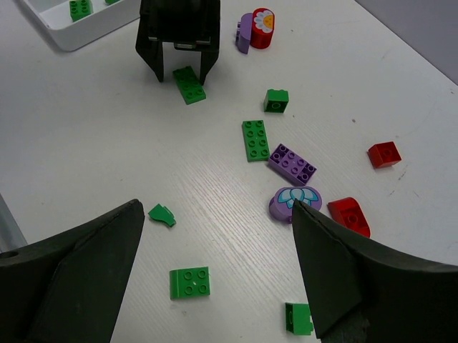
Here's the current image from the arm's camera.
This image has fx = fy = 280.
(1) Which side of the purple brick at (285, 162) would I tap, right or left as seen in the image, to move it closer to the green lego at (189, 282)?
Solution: right
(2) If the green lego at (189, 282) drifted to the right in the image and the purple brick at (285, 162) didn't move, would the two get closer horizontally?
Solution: yes
